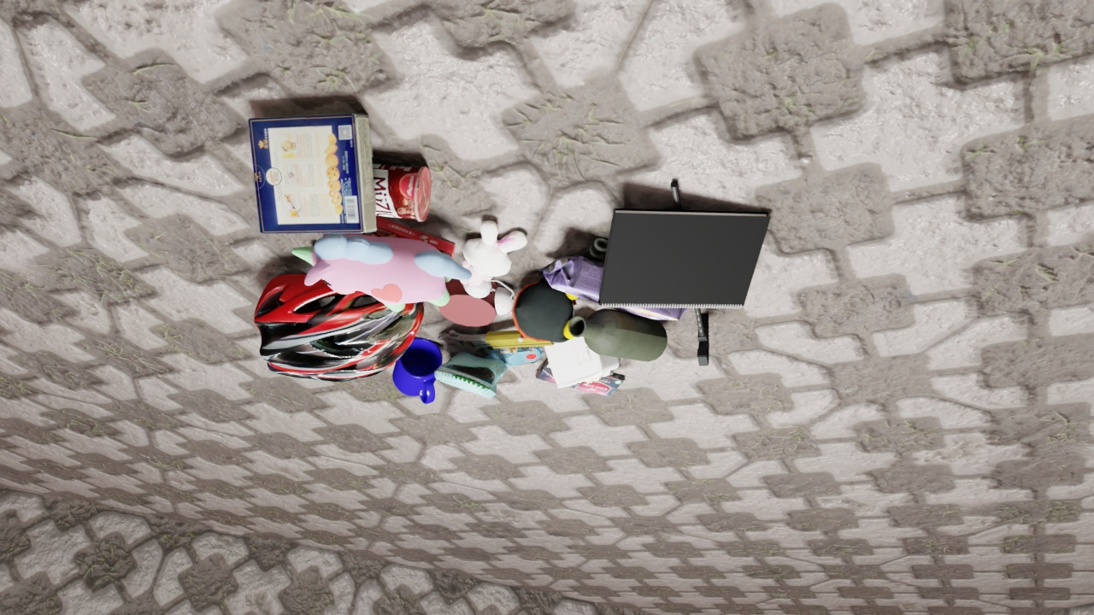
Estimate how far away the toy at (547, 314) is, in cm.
121.6
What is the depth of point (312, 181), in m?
0.950
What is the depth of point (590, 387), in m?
1.447
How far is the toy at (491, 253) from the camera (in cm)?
114.2
